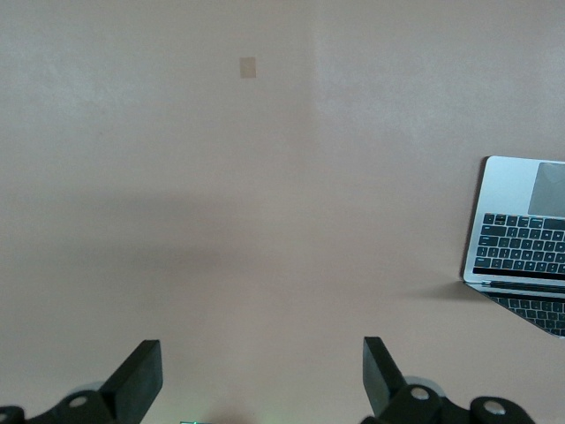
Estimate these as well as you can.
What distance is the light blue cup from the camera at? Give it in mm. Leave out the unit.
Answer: No light blue cup visible
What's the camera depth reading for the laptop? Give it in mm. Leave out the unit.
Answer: 550
